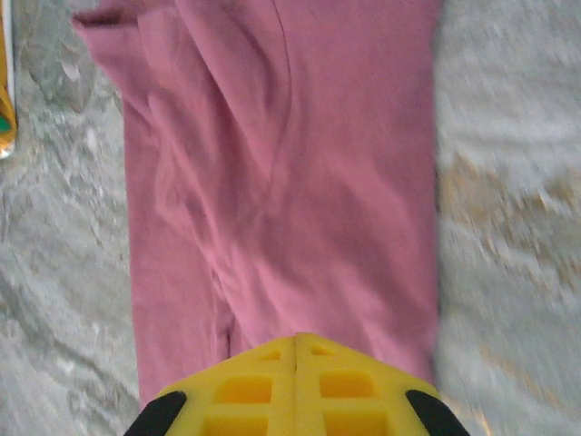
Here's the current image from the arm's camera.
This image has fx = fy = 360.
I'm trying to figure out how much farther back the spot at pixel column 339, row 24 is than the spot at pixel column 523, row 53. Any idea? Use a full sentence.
Relative to the spot at pixel column 523, row 53, the spot at pixel column 339, row 24 is further back by 0.034 meters.
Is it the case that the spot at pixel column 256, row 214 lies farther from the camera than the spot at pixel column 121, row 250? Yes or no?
No.
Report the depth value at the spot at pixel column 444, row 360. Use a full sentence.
Seen from the camera, the spot at pixel column 444, row 360 lies at a depth of 0.164 meters.
